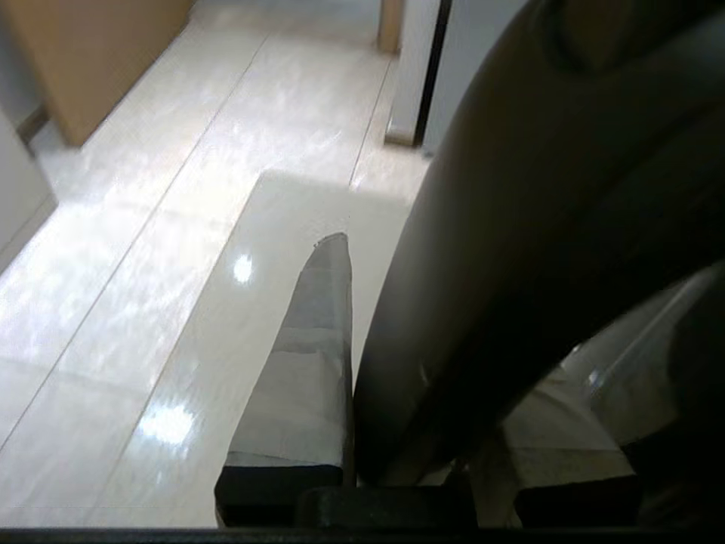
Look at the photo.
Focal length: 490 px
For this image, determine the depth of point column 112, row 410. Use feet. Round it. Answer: 4 feet
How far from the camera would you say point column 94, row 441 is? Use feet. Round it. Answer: 4 feet
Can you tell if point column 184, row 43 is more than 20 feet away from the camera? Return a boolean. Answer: False
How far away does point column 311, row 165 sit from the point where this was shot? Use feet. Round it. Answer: 6 feet
